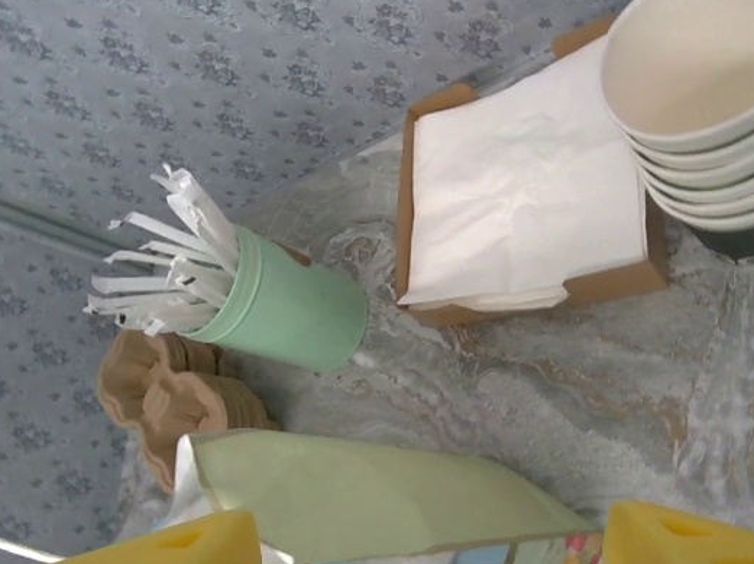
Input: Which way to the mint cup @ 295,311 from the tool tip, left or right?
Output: left
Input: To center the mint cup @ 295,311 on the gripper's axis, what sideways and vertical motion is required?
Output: Left by 114 millimetres / down by 137 millimetres
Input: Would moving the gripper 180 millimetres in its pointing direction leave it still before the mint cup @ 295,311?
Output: Yes
